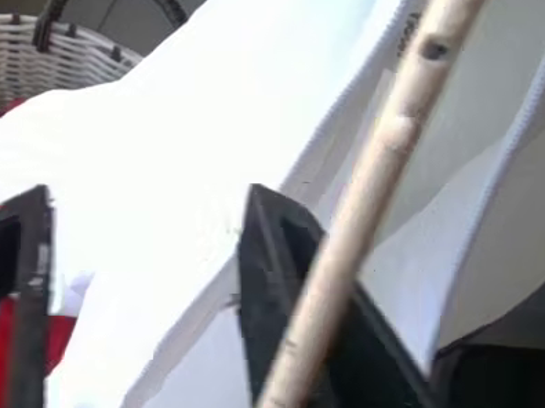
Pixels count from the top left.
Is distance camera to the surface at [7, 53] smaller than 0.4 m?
no
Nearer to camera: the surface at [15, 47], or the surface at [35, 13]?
surface at [15, 47]
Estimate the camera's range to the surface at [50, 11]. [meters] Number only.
0.658
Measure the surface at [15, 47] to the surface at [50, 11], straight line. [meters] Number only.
0.047
